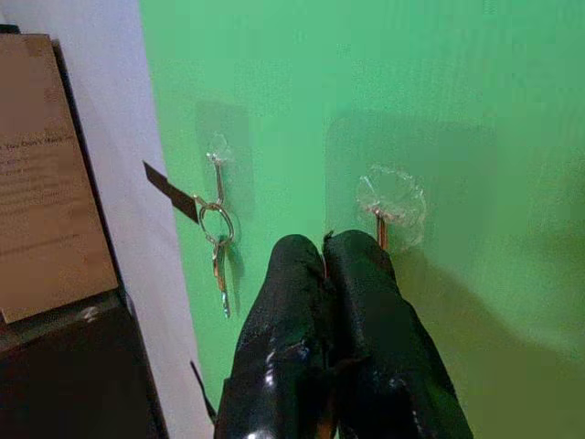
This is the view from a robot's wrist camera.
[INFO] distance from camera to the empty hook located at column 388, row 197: 107 millimeters.
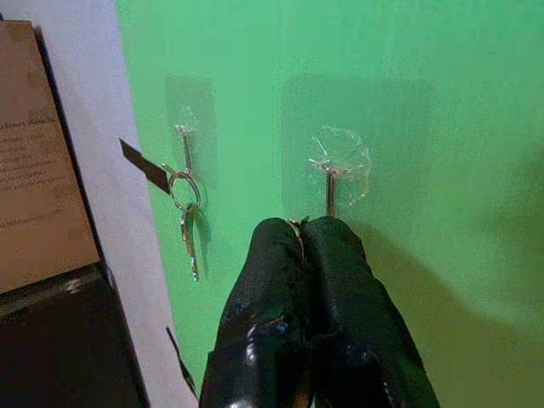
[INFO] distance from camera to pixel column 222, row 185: 171 millimeters.
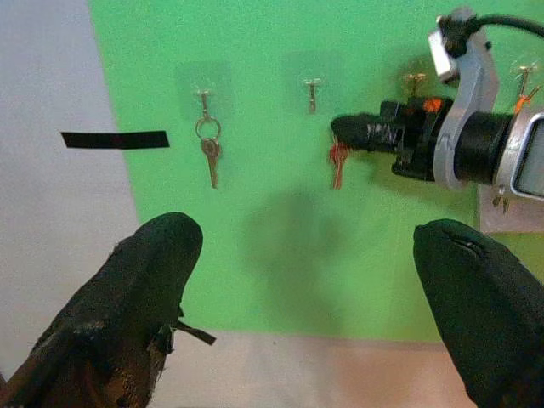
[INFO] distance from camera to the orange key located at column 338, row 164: 330 millimeters.
